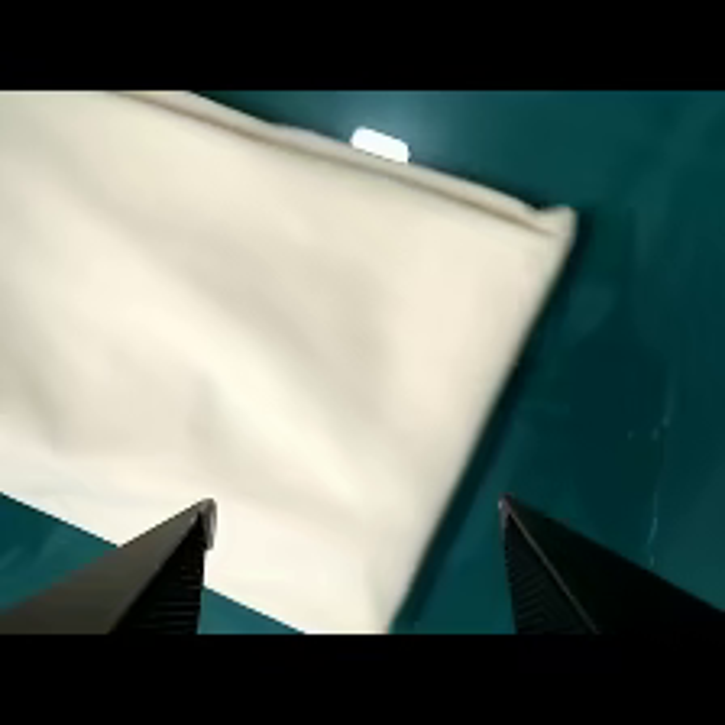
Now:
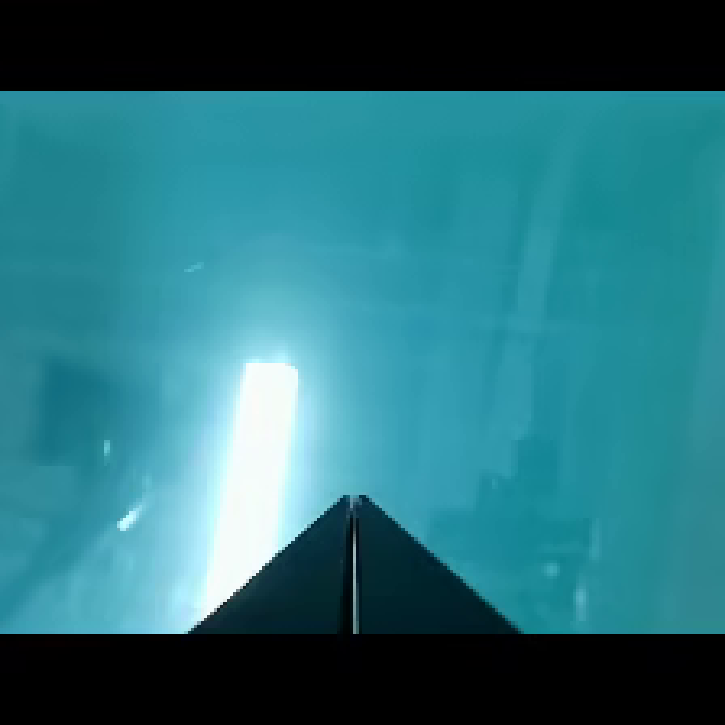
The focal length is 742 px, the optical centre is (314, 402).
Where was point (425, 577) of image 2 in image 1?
on the gripper
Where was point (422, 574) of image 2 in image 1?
on the gripper
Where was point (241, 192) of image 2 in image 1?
out of view
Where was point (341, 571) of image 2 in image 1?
on the gripper
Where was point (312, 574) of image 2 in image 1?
on the gripper
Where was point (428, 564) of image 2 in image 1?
on the gripper
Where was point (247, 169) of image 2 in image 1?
out of view
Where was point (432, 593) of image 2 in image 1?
on the gripper
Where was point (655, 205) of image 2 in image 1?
out of view
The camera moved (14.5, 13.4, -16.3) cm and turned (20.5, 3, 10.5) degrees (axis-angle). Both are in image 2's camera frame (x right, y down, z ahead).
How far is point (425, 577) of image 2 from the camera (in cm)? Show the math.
In image 1: it moves with the camera, so can't triangulate
Depth ≈ 12.3 cm
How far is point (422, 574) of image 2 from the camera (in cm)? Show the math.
In image 1: it moves with the camera, so can't triangulate
Depth ≈ 12.4 cm
